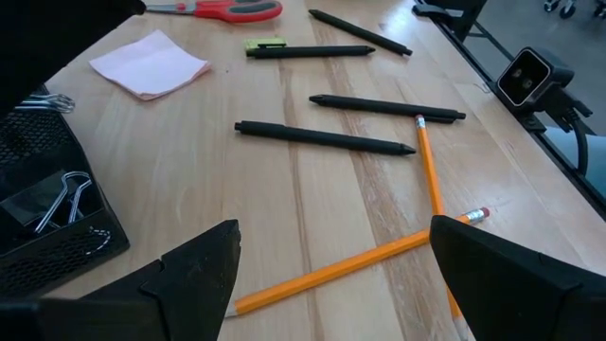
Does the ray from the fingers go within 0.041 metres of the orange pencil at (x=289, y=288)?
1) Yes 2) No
2)
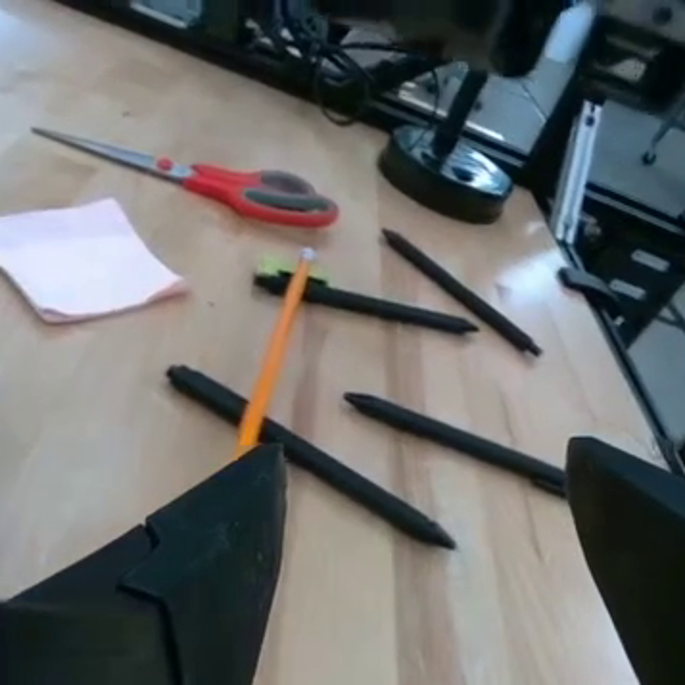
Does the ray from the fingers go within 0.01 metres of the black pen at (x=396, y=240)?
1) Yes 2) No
2)
